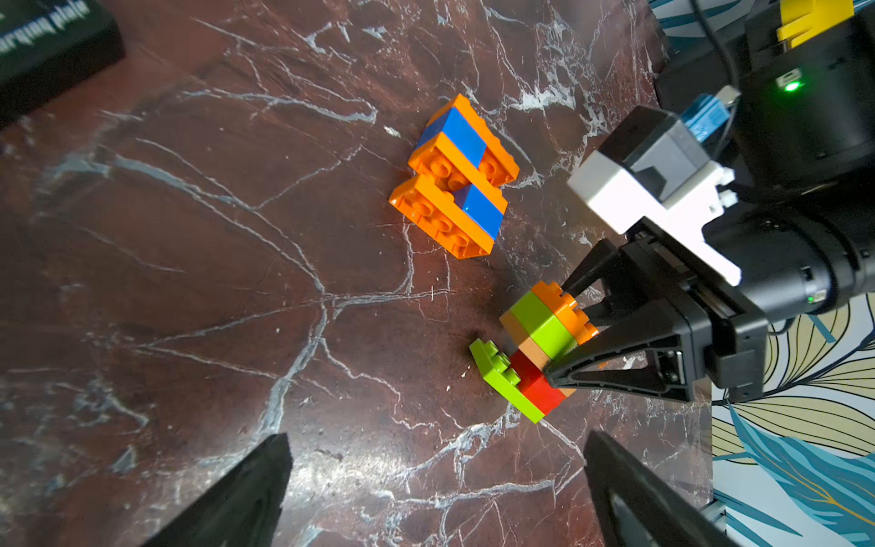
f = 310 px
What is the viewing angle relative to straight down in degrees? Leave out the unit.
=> 36
